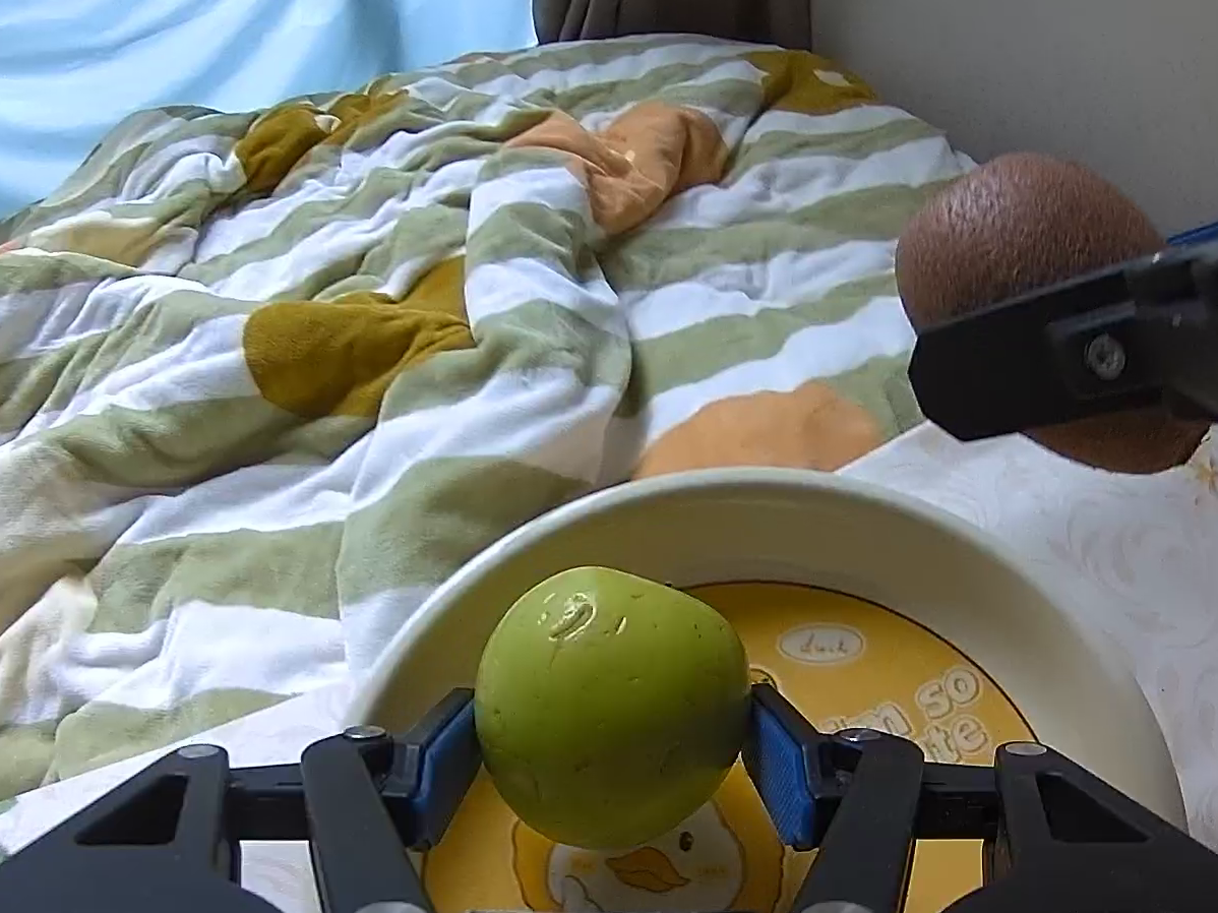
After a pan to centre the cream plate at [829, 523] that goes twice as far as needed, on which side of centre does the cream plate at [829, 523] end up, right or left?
Left
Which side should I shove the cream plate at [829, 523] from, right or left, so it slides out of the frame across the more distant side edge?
Right
